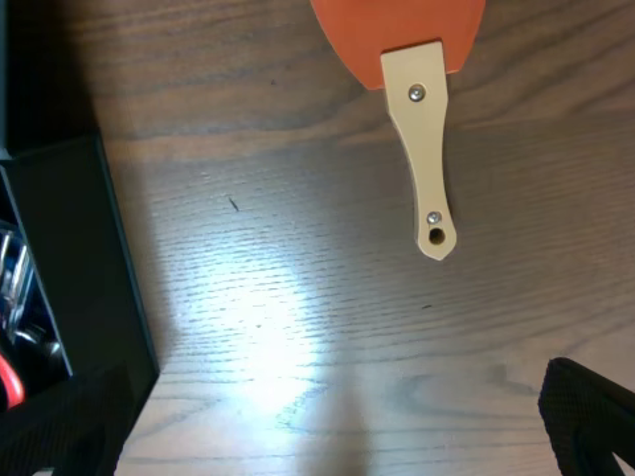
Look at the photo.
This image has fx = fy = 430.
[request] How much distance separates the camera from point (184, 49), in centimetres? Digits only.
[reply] 24
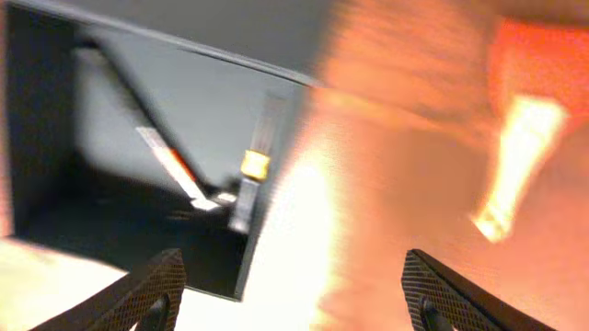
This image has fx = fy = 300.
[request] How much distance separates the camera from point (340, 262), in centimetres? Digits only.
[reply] 32
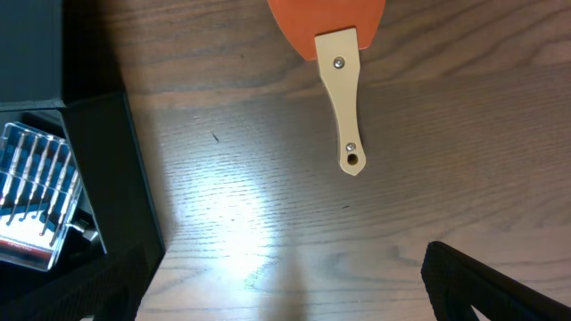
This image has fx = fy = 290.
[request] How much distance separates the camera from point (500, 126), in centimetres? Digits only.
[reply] 28
